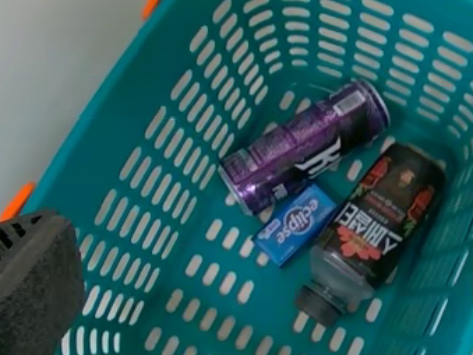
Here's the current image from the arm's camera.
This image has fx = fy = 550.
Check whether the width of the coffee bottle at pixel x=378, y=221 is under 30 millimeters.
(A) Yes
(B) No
(B) No
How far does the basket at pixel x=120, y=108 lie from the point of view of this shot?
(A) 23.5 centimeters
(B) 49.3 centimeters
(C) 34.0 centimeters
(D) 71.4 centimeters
(C) 34.0 centimeters
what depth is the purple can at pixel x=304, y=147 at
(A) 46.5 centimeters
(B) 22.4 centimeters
(A) 46.5 centimeters
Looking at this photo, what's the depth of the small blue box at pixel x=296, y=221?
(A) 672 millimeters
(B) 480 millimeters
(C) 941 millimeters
(B) 480 millimeters
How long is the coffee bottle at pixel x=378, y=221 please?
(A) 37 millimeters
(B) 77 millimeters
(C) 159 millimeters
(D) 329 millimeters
(C) 159 millimeters
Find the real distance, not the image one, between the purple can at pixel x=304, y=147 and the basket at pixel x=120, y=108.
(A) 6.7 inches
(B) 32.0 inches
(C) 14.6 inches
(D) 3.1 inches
(A) 6.7 inches
